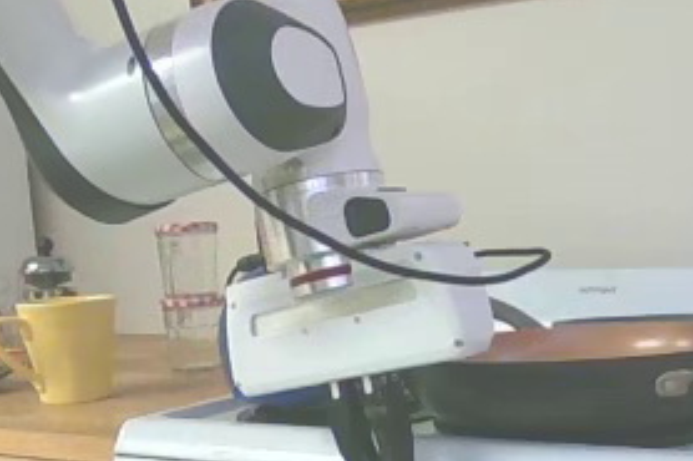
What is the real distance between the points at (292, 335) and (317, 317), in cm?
2.4
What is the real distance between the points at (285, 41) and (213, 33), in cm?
4.0
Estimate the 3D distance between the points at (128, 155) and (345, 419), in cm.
21.3
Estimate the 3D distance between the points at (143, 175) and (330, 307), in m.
0.144
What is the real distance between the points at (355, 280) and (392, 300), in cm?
2.9
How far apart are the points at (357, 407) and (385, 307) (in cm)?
7.5
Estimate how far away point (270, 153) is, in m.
0.536
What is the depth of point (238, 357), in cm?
68.0
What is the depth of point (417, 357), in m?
0.594
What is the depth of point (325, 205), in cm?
59.3
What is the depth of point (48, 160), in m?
0.556
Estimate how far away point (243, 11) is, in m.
0.518
